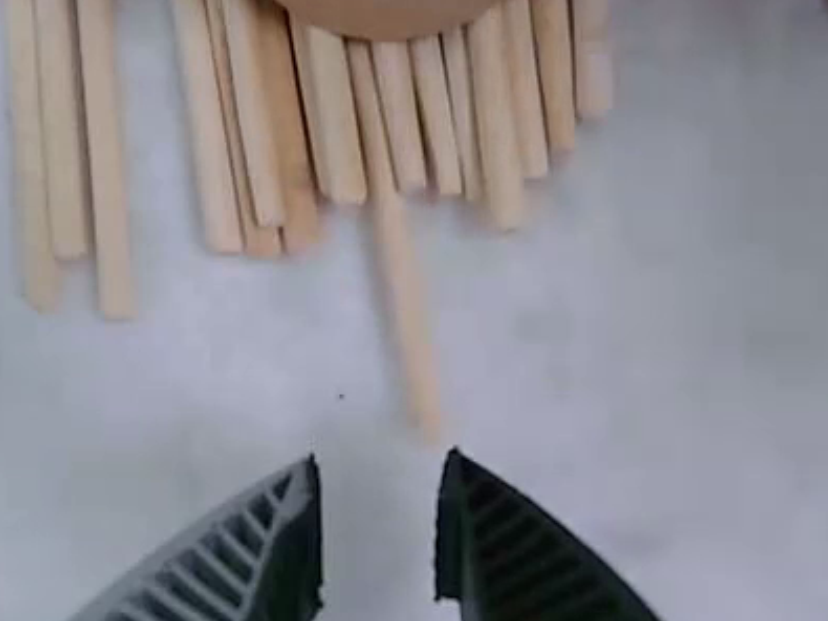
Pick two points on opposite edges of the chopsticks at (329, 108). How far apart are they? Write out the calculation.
Physical size: about 3.1 cm
Opposite edges: (316, 28), (345, 204)
Apparent size = sqrt((345 - 316)^2 + (204 - 28)^2) = 178 px
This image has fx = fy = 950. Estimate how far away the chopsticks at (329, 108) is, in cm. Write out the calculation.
Depth = focal length * physical size / apparent size = 950 * 3.1 / 178 = 16.5 cm
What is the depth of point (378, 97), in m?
0.174
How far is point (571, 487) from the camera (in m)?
0.185
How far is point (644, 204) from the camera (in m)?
0.181
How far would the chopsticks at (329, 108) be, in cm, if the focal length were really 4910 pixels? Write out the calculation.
Depth = focal length * physical size / apparent size = 4910 * 3.1 / 178 = 85.5 cm
